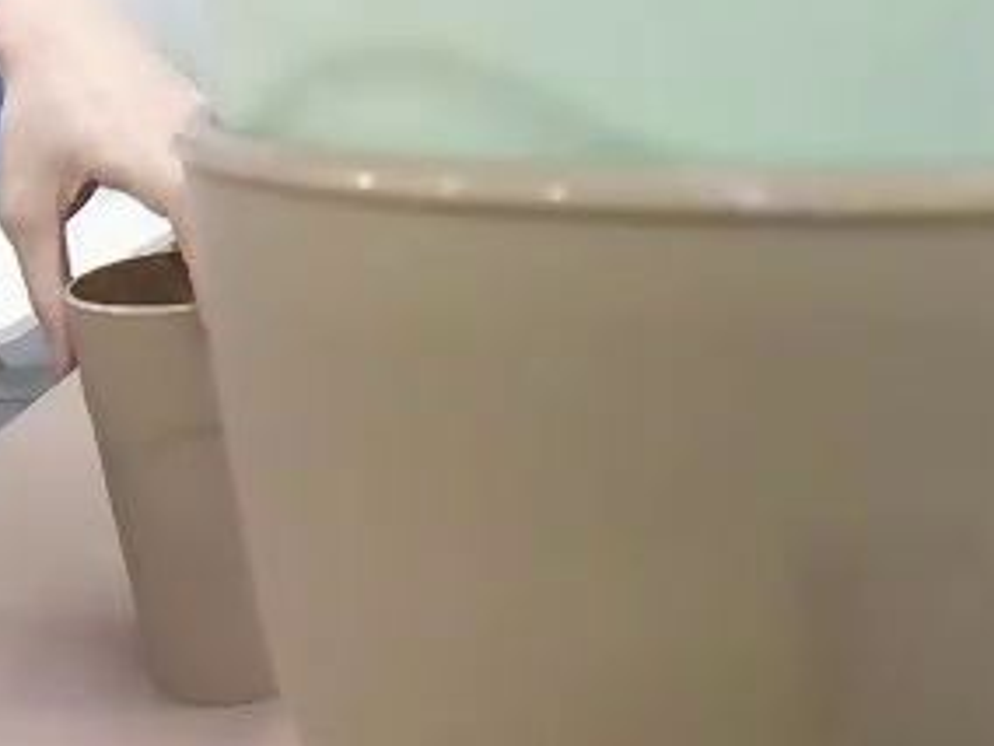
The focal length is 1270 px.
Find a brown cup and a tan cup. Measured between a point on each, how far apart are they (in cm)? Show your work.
Brown cup: pixel (733, 534), depth ≈ 6.6 cm
Tan cup: pixel (134, 320), depth ≈ 40.5 cm
Gap in the image plane ≈ 16.2 cm
Depth gap = 40.5 - 6.6 = 33.9 cm
Distance = √(gap in the image plane² + depth gap²) = √(16.2² + 33.9²) = 37.6 cm
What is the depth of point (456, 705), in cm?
7.5
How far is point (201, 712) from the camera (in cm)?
45.8
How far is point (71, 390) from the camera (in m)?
0.818
